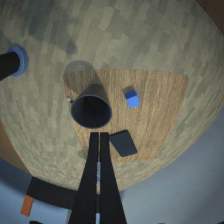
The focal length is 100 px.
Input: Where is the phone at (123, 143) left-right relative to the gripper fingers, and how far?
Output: Right 8.0 cm
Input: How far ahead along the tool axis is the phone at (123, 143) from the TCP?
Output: Roughly 14.0 cm
